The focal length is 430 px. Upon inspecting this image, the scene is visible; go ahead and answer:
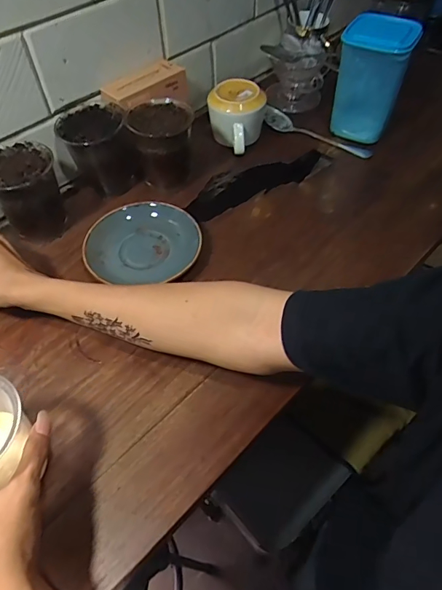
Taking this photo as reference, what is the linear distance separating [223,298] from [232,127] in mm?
364

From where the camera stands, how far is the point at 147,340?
1.329ft

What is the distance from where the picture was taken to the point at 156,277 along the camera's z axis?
0.509 meters

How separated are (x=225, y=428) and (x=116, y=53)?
1.584 feet

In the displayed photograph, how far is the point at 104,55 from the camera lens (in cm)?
55.0

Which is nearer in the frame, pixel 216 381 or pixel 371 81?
pixel 216 381

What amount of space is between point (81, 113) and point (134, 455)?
0.439m

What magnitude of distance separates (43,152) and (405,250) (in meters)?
0.466

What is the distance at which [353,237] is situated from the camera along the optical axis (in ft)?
1.794

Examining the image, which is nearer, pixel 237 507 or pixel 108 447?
pixel 108 447

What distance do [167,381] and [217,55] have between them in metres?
0.522

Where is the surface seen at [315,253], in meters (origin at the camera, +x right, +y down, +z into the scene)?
(0.119, -0.052, 0.541)

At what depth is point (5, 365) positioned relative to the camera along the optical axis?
456mm

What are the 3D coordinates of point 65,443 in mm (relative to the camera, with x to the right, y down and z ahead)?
(-146, 139, 404)

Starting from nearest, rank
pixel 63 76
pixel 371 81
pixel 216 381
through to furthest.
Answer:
1. pixel 216 381
2. pixel 63 76
3. pixel 371 81

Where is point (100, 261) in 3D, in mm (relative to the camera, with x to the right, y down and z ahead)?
(-145, -41, 522)

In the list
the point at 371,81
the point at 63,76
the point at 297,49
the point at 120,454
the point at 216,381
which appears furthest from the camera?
the point at 297,49

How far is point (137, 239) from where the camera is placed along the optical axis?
1.811 ft

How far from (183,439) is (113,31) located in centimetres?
49.6

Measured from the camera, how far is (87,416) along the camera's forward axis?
424mm

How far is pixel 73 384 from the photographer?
0.443 meters

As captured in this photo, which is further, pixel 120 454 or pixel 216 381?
pixel 216 381

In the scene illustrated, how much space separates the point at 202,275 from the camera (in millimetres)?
523
